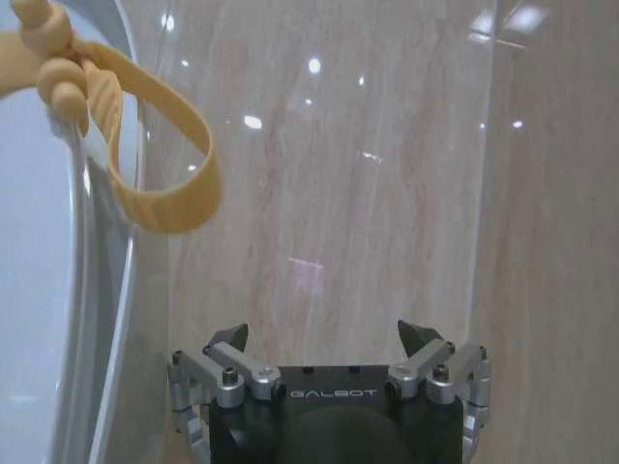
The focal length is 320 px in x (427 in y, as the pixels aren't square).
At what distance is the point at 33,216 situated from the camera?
14.6 centimetres

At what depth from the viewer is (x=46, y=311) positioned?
10.3 cm

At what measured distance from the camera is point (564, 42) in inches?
16.95

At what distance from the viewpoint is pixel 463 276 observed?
0.53 meters

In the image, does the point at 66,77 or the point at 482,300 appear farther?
the point at 482,300

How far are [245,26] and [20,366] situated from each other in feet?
1.82

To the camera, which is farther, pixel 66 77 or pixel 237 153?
pixel 237 153

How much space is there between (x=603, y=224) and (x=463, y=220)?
0.730 ft

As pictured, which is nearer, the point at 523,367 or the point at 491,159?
the point at 523,367

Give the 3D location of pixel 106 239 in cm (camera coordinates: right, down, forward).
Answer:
(-8.0, 0.1, 12.1)

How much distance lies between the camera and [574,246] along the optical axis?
1.176 feet

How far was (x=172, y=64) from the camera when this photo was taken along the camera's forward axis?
531mm

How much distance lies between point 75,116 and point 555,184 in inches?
19.55

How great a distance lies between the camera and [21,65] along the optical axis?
0.14m

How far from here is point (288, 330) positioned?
50.2 cm

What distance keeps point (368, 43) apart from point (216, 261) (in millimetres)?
398

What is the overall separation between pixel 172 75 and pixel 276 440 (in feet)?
1.76

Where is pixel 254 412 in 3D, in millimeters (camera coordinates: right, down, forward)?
(-22, 50, 118)

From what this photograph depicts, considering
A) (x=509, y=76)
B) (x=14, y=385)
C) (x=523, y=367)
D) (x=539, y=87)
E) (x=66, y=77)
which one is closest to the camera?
(x=14, y=385)

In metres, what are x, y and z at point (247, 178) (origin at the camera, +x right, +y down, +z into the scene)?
(-0.109, -0.073, 0.526)

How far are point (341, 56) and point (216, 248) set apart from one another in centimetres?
33.9

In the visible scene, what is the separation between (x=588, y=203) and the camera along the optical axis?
1.144ft

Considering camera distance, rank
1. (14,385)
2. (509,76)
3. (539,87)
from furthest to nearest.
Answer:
(509,76) → (539,87) → (14,385)
